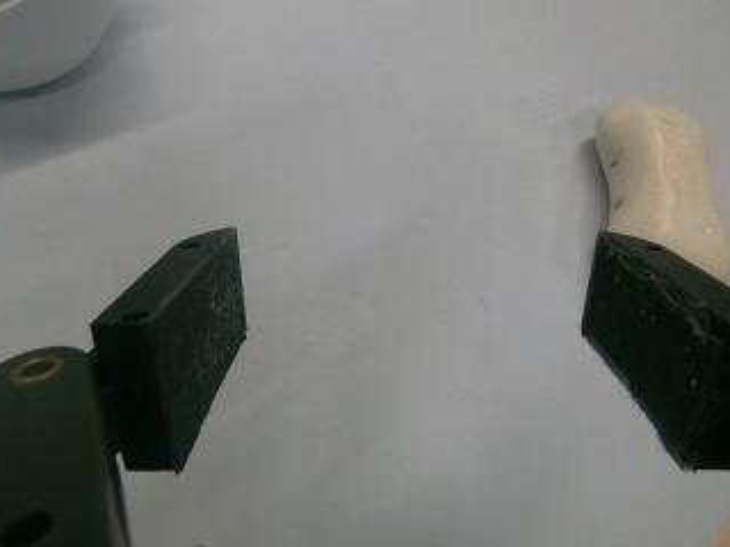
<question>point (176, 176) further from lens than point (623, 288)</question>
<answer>yep</answer>
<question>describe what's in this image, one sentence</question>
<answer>Two dark gripper jaws are open over a pale grey surface, with a cream rounded object partly behind the right jaw and part of a white rounded item in the top left corner.</answer>
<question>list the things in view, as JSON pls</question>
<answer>["left dark gripper jaw", "right dark gripper jaw", "cream rounded object", "white rounded item, partly in view", "pale grey surface"]</answer>
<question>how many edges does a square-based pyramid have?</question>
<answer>A square-based pyramid has 8 edges.</answer>
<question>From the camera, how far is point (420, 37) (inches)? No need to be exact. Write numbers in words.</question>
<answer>nine inches</answer>
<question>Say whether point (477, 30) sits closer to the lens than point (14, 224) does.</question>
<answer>nope</answer>
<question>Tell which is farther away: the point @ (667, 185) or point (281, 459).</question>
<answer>the point @ (667, 185)</answer>
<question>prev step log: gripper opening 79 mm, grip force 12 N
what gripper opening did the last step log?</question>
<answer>The last step logged a gripper opening of 79 mm.</answer>
